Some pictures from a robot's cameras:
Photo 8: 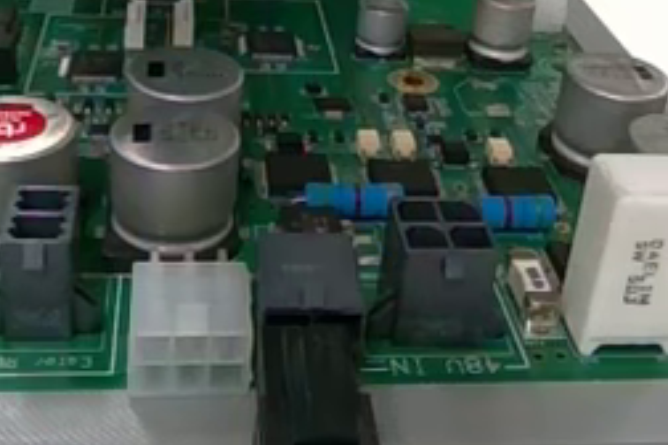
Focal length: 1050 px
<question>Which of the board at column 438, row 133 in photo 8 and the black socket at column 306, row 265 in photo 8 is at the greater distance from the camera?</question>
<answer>The board.</answer>
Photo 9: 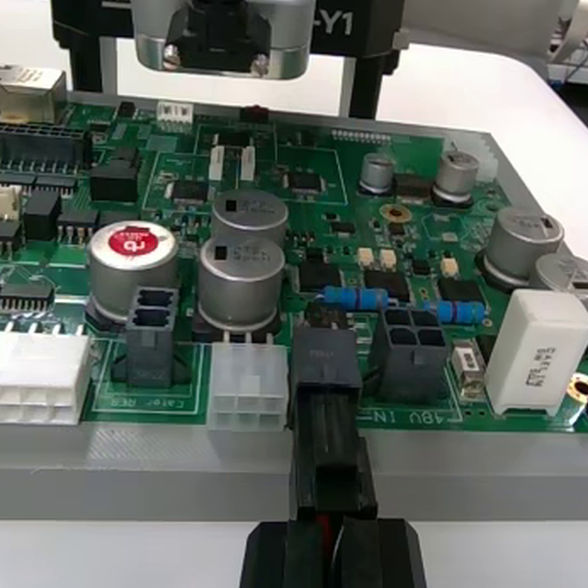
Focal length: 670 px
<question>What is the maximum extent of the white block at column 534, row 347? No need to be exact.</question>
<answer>Roughly 1 in.</answer>
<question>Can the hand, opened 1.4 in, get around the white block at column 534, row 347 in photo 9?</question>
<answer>Yes.</answer>
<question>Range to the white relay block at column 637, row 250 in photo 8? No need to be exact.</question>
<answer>Roughly 5 in.</answer>
